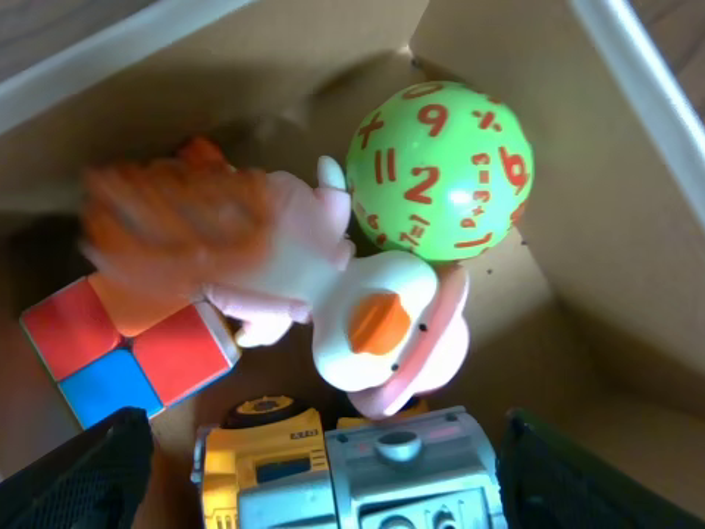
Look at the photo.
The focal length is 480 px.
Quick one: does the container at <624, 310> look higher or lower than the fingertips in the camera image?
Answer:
higher
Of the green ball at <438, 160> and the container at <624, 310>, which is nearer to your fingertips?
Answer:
green ball
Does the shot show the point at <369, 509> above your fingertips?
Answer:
no
